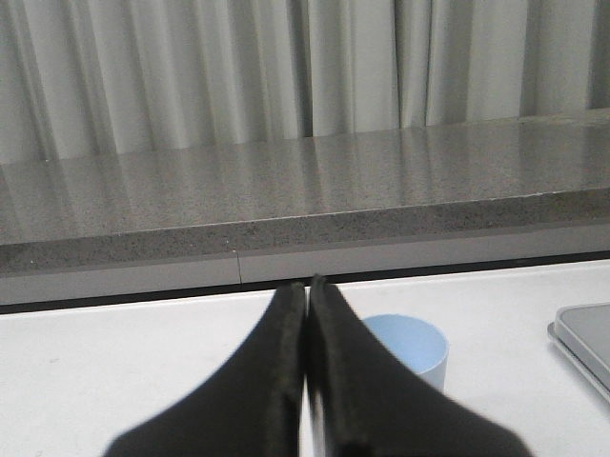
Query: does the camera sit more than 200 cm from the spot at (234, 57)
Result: No.
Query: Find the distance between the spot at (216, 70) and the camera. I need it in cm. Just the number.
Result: 113.3
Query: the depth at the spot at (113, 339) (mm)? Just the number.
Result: 522
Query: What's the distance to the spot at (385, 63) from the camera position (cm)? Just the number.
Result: 111.5
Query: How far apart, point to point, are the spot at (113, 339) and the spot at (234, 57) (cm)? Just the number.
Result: 76.2
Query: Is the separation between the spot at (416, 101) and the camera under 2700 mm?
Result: Yes.
